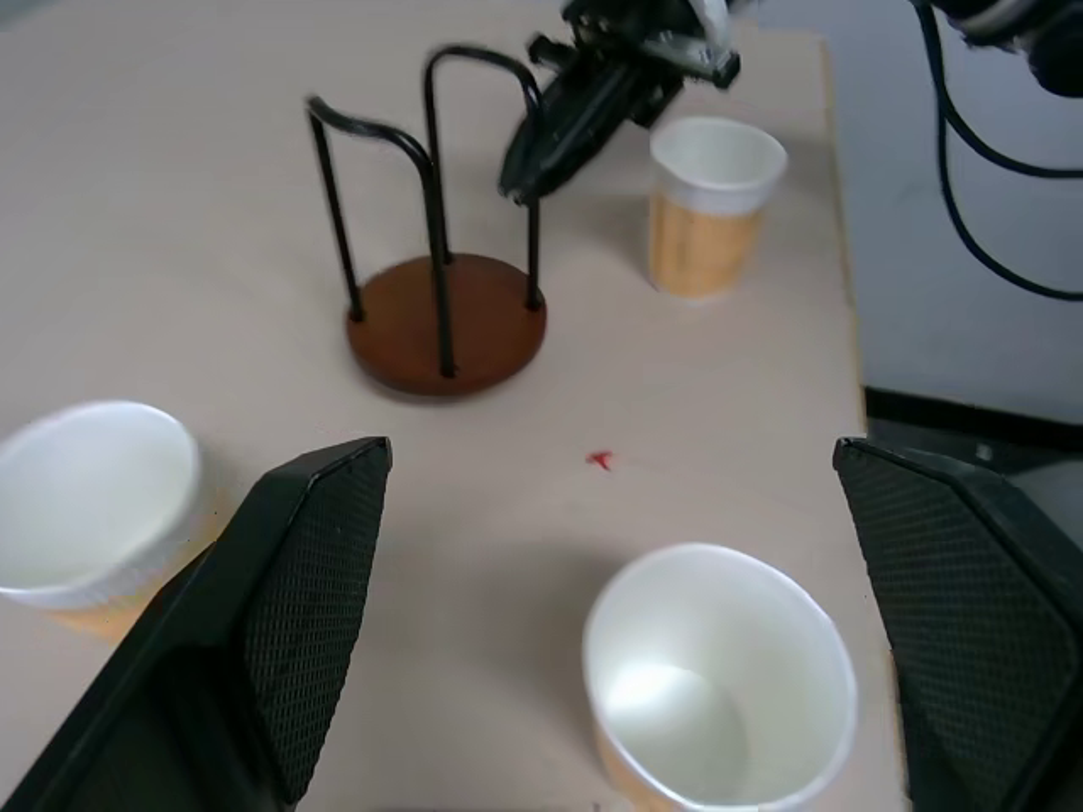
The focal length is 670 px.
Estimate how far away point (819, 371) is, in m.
0.37
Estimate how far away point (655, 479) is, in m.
0.32
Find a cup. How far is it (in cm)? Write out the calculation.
Location: (720, 170)
Edge pixels: (718, 119), (718, 293)
Span in the image = 293 − 119 = 174 px
True span ≈ 9.9 cm
Distance = focal length × true span ÷ span in the image = 670 × 9.9 ÷ 174 = 38.1 cm
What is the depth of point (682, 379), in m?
0.36
